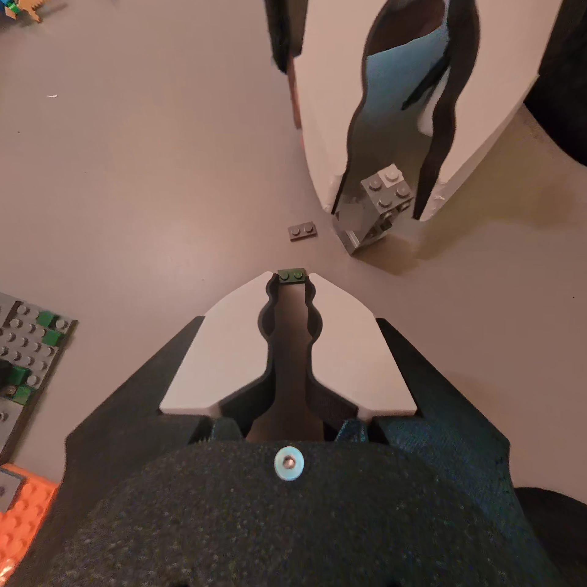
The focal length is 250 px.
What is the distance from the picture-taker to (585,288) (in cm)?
14.6

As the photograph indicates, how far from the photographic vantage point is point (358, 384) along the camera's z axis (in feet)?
0.228

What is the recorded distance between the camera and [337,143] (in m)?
0.095

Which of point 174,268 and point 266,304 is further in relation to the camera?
point 174,268

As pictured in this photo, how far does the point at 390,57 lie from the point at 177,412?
242mm

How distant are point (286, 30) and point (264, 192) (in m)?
0.077

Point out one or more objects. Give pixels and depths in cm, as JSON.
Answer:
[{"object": "orange plate", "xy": [22, 524], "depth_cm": 12.5}, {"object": "loose dark grey two-stud plate", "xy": [302, 233], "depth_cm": 15.0}, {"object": "small dark green two-stud plate", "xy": [291, 275], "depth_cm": 14.5}, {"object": "tower", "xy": [385, 190], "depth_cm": 9.8}]

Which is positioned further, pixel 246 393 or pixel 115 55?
pixel 115 55

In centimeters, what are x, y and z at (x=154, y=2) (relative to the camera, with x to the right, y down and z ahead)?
(-10.0, -21.0, 17.8)

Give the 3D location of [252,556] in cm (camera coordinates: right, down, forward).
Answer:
(-0.6, 4.1, 3.8)

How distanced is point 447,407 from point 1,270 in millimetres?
236

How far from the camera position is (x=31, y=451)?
13.3cm

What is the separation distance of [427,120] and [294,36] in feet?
0.403

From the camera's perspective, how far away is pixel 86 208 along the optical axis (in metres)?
0.155

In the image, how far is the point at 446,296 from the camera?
0.479 ft

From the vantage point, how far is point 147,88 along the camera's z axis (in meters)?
0.167

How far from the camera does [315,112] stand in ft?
0.299

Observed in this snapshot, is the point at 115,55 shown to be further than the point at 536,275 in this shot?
Yes
